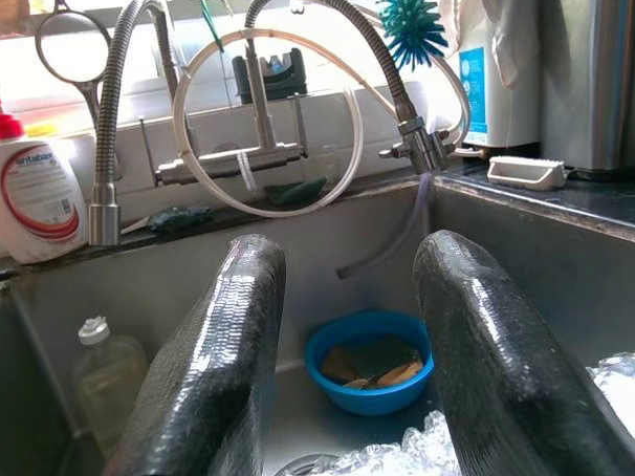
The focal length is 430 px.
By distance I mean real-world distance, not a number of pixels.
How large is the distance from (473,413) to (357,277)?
1.642 ft

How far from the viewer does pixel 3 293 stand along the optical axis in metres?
0.441

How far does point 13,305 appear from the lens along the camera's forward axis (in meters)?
0.451

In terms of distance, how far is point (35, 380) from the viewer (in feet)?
1.498

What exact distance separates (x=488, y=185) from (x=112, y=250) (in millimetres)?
434

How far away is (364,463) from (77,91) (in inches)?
21.71

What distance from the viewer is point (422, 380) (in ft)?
1.482

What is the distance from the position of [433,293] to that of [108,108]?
331 millimetres

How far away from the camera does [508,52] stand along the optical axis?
0.446 meters

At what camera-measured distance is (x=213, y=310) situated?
0.065m

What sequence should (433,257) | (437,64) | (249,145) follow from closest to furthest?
(433,257) → (437,64) → (249,145)

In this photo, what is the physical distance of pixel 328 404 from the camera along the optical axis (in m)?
0.493

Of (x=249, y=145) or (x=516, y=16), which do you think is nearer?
(x=516, y=16)

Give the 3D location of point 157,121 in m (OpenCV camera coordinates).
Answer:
(-0.192, -0.141, 0.495)

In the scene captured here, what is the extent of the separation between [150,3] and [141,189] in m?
0.208

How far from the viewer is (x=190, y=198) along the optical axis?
20.29 inches

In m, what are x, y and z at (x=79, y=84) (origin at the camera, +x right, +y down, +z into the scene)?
(-0.283, -0.182, 0.487)

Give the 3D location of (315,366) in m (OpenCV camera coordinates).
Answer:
(-0.002, 0.155, 0.503)

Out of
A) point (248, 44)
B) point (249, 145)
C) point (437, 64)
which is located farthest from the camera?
point (249, 145)

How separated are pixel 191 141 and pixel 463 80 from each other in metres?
0.353

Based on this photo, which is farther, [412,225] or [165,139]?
[412,225]

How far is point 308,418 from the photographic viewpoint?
481mm

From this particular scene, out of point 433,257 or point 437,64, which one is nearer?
point 433,257
